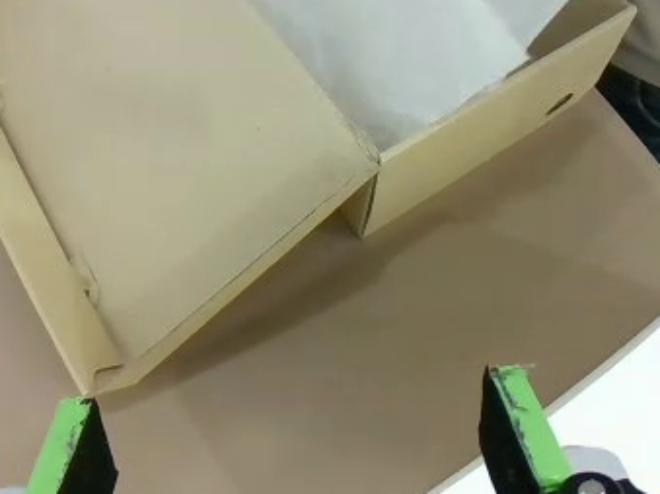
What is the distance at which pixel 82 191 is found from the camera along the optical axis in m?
0.458

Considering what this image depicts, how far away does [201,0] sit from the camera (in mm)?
392

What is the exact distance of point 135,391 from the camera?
43.8cm

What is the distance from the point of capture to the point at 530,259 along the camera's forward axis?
0.449 meters

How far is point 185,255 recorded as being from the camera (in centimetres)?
41.4

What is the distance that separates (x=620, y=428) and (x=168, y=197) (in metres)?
0.282

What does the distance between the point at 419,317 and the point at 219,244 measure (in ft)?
0.438

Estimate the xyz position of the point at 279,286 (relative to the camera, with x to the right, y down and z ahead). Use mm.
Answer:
(-33, 26, 458)

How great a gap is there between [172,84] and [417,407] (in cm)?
24.3

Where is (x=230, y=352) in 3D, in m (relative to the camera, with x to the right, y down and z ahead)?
(-0.062, 0.067, 0.443)

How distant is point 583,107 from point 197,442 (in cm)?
34.8

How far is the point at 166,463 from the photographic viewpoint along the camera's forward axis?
16.26 inches

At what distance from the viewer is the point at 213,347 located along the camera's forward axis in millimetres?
446

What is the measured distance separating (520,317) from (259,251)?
0.172 meters

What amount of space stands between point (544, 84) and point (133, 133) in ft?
0.828

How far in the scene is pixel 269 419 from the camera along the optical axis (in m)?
0.420

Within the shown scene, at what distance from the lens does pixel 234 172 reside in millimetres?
391

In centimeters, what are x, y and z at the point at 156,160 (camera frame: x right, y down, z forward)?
(-10.5, -5.2, 42.0)
